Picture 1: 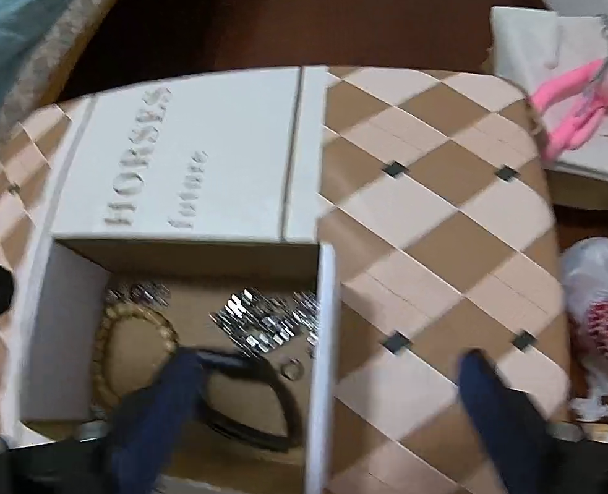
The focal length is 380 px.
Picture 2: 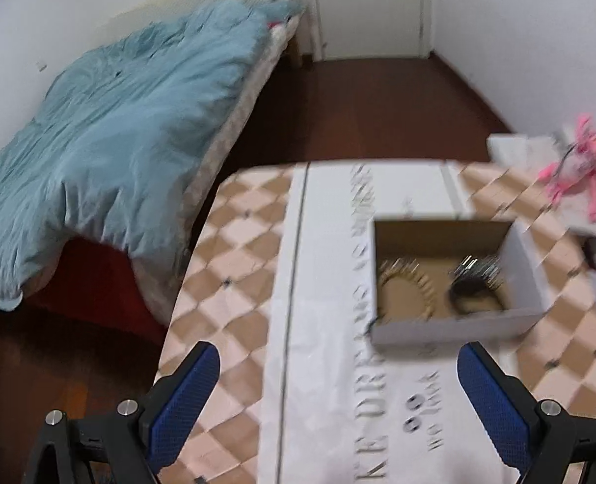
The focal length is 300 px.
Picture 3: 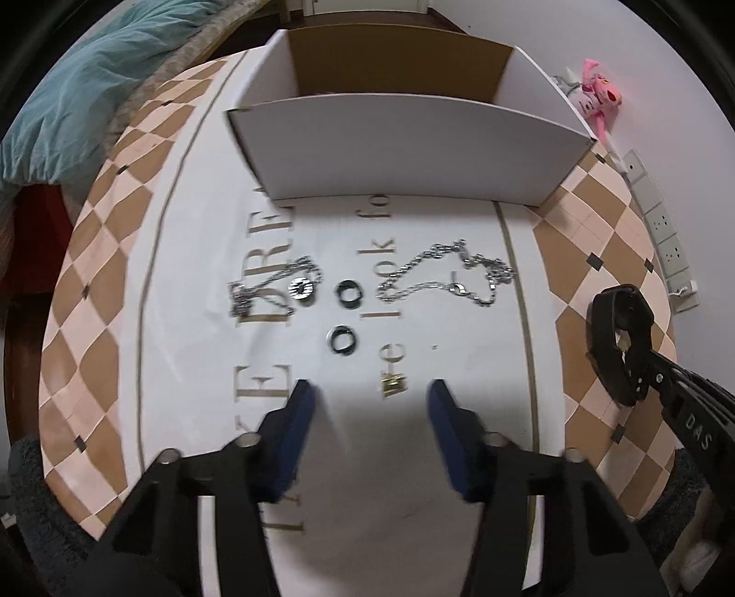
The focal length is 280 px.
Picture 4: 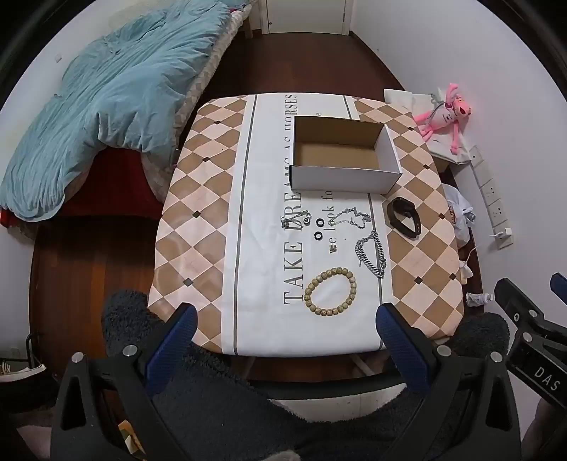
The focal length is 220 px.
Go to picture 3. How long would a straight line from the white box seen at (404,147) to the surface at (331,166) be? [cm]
3.8
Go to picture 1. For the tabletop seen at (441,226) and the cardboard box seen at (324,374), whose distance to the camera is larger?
tabletop
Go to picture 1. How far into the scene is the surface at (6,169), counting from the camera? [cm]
33.7
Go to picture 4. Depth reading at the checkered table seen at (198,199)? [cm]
37.2
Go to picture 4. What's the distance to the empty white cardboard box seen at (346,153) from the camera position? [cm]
39.3
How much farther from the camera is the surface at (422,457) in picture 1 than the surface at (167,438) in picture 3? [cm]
7.8
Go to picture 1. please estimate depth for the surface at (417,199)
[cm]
25.1
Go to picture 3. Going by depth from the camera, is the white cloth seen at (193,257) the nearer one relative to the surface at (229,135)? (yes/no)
Yes
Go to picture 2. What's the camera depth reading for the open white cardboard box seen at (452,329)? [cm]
24.2
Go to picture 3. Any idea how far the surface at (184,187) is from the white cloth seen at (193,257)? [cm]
6.6
